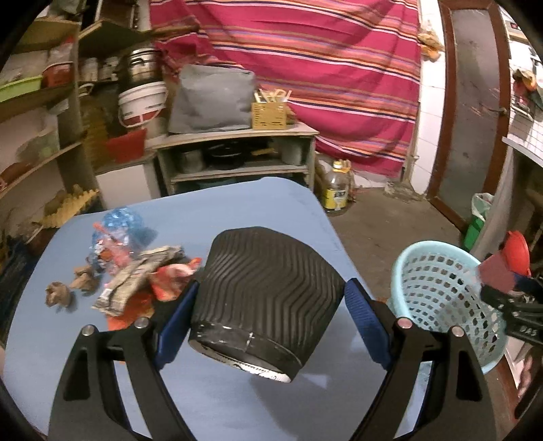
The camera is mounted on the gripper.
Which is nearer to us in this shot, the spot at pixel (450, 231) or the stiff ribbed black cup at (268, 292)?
the stiff ribbed black cup at (268, 292)
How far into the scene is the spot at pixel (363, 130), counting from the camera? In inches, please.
49.6 inches
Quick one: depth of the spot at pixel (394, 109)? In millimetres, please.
1164 millimetres
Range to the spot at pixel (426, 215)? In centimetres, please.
129.9 centimetres
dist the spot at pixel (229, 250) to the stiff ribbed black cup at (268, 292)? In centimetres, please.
3.3 centimetres
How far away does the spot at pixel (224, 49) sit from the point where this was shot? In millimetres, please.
903 millimetres
